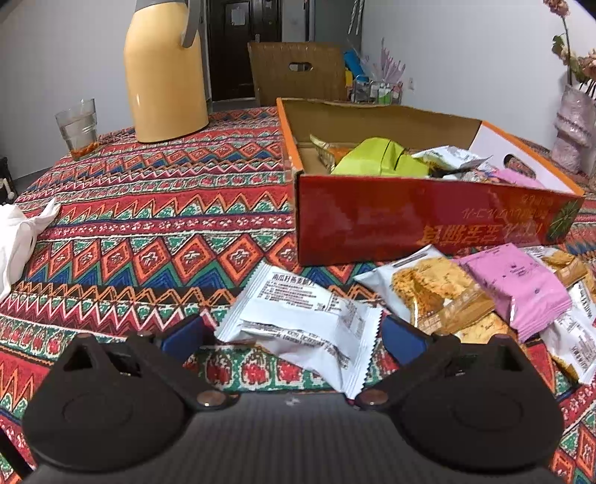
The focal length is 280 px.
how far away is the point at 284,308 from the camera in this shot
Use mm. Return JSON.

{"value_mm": 148}

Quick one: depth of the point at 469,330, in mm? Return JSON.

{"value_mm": 130}

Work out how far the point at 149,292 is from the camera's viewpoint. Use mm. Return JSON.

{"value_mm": 171}

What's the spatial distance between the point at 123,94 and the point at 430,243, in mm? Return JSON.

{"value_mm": 2864}

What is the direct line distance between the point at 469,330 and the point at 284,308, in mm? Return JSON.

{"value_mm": 107}

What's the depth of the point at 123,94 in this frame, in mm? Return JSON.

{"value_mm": 1969}

